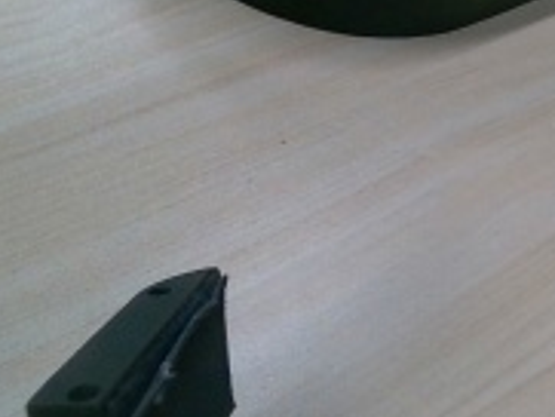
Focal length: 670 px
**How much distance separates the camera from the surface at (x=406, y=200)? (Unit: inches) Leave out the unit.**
6.8

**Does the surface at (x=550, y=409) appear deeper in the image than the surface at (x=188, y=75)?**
no

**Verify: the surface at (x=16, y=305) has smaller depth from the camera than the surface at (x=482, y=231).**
yes

